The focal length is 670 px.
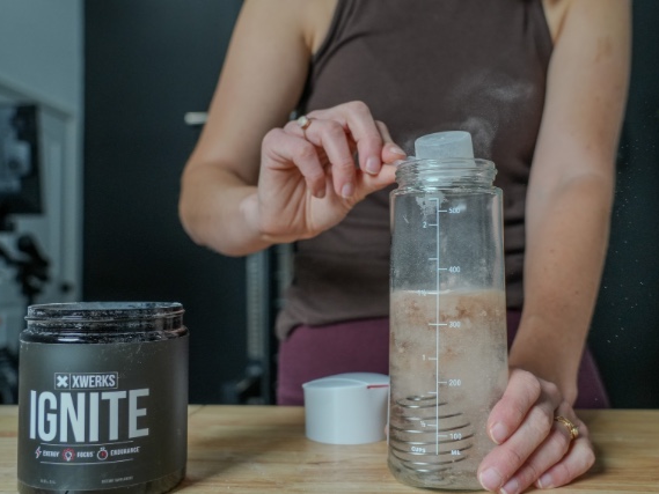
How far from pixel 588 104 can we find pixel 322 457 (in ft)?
1.58

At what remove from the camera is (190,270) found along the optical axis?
1.72 m

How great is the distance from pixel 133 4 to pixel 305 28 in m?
1.16

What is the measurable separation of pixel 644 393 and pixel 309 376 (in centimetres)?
50

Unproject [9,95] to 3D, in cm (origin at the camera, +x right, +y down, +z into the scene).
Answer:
(-135, -64, 290)

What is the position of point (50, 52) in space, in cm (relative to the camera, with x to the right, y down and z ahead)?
(-120, -84, 293)

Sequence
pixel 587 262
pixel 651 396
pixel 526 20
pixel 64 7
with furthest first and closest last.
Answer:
pixel 64 7, pixel 651 396, pixel 526 20, pixel 587 262

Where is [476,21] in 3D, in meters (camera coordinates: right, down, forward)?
(0.17, -0.27, 0.79)

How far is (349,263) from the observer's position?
840mm

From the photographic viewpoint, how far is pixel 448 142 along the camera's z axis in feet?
1.47

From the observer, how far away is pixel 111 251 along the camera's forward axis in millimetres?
2243

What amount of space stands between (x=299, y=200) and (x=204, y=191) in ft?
0.68

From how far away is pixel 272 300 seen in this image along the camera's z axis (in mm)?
1757

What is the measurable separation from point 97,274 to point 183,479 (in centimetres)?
185

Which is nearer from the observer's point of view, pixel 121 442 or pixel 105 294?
pixel 121 442

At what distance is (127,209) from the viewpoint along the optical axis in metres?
1.82

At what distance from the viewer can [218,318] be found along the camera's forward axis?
6.32 feet

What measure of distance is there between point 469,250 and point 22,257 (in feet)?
8.71

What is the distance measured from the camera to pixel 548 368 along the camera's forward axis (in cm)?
57

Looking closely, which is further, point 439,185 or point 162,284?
point 162,284

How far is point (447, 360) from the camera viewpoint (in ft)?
1.40

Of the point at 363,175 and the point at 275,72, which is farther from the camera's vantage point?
the point at 275,72

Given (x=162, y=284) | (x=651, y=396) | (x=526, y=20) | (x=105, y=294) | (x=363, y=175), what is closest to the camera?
(x=363, y=175)
